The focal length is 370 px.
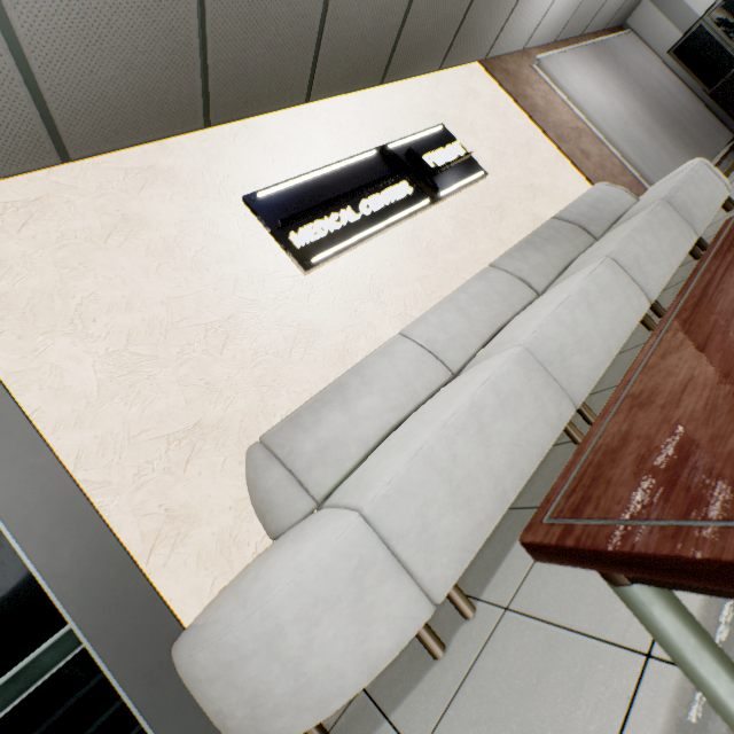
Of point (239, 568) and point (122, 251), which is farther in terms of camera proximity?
point (122, 251)

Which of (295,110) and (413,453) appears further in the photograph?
(295,110)

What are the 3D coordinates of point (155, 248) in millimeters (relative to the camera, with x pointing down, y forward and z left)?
(-773, 2389, 1377)

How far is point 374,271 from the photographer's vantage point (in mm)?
2934

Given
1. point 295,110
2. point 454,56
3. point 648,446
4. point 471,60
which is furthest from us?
point 471,60

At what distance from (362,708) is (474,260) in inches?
125

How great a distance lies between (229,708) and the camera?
1288 millimetres

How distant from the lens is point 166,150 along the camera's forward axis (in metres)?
2.68

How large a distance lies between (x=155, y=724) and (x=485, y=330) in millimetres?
2772

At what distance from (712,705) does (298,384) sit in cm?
211

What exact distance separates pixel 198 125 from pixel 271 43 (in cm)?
78

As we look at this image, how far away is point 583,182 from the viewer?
454cm

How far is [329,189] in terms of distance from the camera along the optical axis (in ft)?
9.88

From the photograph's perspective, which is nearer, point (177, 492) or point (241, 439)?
point (177, 492)

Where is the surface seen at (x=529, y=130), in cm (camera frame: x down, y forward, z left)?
(-294, 456, -202)

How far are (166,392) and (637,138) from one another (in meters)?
6.80

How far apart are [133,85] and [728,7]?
357 inches

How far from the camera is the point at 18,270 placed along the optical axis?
2074mm

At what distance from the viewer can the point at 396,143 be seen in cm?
348

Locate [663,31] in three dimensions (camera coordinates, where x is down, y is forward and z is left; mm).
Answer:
(-6277, 6867, -5547)

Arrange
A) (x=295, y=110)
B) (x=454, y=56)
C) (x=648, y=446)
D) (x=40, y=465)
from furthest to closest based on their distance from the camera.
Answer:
(x=454, y=56) → (x=295, y=110) → (x=40, y=465) → (x=648, y=446)

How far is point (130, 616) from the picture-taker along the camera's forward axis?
5.54ft

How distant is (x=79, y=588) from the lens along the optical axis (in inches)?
65.6
